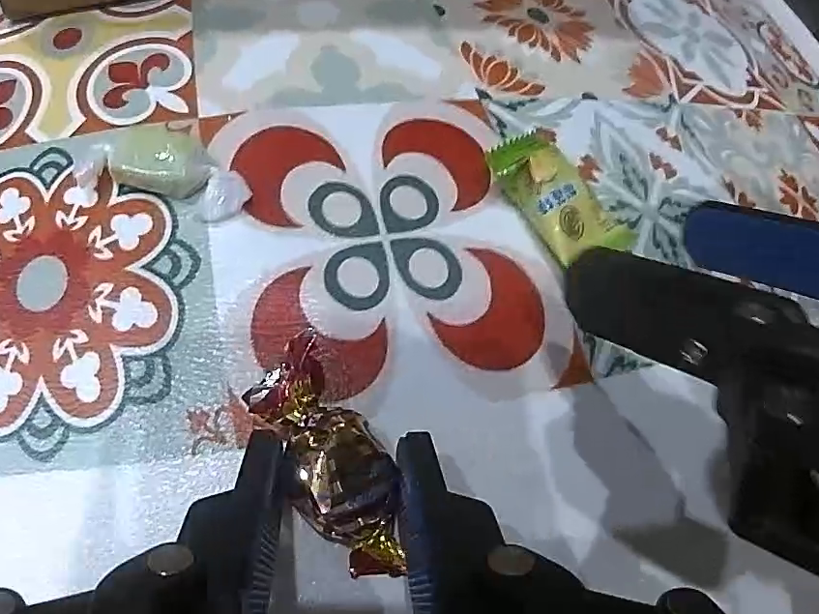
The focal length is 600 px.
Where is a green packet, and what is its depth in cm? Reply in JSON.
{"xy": [537, 176], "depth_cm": 15.3}
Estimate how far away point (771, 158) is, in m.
0.20
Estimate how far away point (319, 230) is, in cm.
15.6
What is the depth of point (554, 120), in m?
0.19
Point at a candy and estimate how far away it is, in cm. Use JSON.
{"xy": [343, 473], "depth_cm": 11.3}
